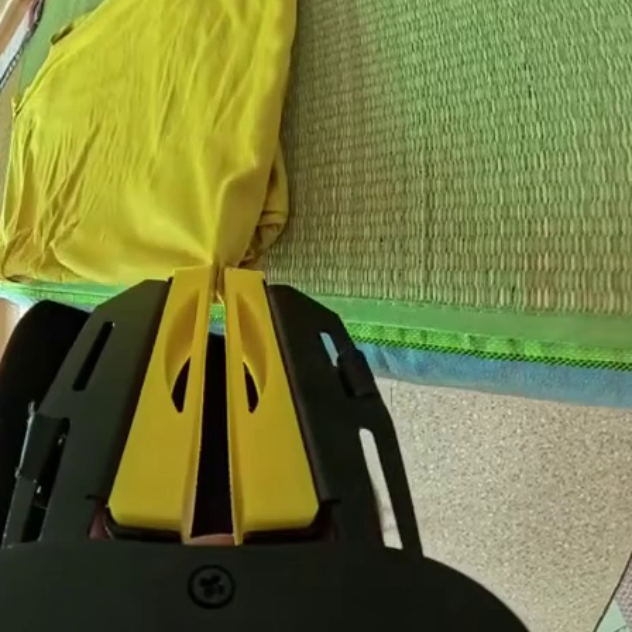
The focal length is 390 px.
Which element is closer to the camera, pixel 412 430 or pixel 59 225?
pixel 59 225

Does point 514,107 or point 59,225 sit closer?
point 514,107

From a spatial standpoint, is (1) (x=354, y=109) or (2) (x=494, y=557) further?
(2) (x=494, y=557)

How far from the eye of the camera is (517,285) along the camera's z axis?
0.177 meters

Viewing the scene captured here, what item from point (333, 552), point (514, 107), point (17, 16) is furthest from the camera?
point (17, 16)

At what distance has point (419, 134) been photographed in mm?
201

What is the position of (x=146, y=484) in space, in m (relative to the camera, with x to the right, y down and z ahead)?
(-0.028, 0.030, 0.061)

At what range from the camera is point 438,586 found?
0.053 m

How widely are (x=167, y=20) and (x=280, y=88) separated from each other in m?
0.184

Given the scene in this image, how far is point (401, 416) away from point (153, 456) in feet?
2.552

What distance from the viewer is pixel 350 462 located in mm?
73

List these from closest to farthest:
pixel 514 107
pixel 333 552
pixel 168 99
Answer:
pixel 333 552 < pixel 514 107 < pixel 168 99

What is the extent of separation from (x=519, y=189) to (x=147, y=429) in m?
0.186

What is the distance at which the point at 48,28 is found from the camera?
1.684 feet

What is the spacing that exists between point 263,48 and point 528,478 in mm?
773

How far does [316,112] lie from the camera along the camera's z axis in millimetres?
234

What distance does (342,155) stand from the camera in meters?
0.226

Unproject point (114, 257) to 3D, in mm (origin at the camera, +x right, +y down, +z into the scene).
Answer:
(-181, -53, 321)

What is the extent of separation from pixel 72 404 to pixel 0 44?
1.172 meters

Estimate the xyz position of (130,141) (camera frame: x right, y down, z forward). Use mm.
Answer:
(-179, -176, 337)

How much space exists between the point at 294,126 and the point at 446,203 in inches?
4.52

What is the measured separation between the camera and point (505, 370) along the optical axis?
195 millimetres

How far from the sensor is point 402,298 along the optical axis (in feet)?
0.681
